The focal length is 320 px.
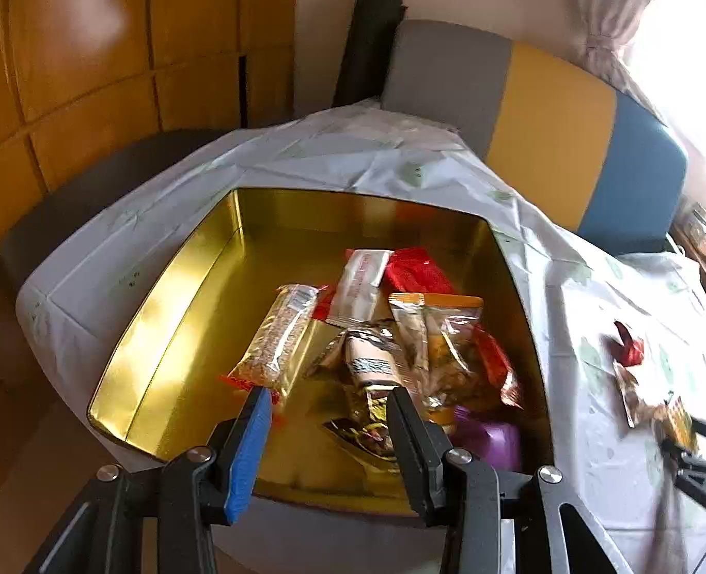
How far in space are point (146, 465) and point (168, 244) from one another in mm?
244

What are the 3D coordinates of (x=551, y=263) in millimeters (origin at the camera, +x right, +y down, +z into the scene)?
(268, -37, 367)

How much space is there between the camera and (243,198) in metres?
0.32

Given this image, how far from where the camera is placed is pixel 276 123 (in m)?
1.24

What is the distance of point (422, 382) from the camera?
0.665ft

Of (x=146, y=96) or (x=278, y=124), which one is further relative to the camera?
(x=278, y=124)

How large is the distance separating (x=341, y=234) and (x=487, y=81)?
84.1cm

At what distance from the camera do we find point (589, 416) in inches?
8.29

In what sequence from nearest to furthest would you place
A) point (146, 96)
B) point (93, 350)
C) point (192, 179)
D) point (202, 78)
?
point (93, 350) < point (192, 179) < point (146, 96) < point (202, 78)

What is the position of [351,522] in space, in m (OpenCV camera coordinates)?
(0.002, 0.139, 0.151)

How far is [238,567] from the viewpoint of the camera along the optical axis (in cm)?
12.9

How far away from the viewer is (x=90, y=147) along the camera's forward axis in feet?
1.67

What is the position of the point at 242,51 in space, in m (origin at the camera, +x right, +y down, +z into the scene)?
(-0.367, -0.855, 0.851)

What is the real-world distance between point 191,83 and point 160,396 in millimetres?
957

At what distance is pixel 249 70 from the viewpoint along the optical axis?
93.2 cm

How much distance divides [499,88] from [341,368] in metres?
1.00

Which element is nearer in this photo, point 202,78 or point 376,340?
point 376,340

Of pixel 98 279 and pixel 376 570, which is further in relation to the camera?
pixel 98 279

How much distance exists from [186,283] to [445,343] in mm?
216

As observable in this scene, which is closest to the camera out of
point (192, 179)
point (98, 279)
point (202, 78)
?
point (98, 279)

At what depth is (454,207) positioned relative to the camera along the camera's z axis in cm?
41.6

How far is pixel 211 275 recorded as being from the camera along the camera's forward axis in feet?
0.94

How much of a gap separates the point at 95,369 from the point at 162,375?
2.87 inches
